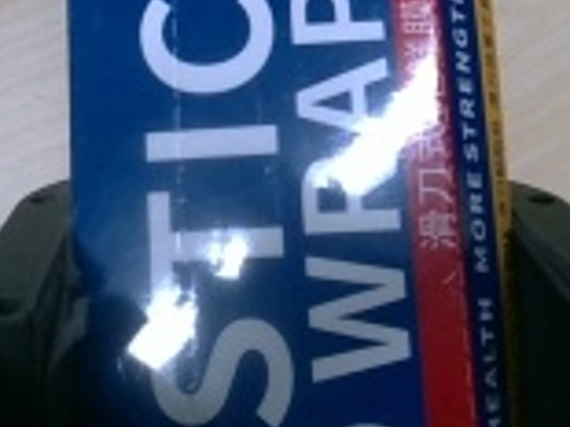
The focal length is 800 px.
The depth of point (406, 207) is 0.08m.
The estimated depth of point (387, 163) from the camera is 0.08m.
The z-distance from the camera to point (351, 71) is 0.08m.
